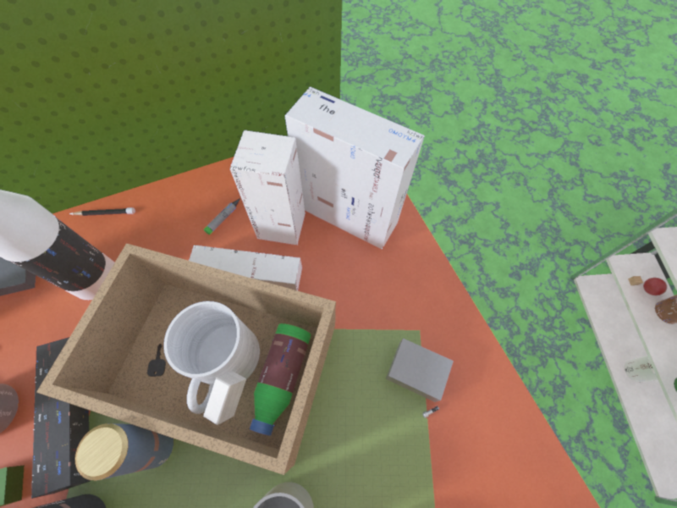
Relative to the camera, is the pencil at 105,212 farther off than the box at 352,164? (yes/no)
yes
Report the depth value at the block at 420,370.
20.5 in
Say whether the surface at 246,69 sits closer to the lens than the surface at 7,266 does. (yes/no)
no
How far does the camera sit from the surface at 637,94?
84.0 in
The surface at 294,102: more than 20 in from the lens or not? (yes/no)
yes
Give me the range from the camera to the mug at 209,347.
20.9 in
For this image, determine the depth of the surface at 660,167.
75.0 in
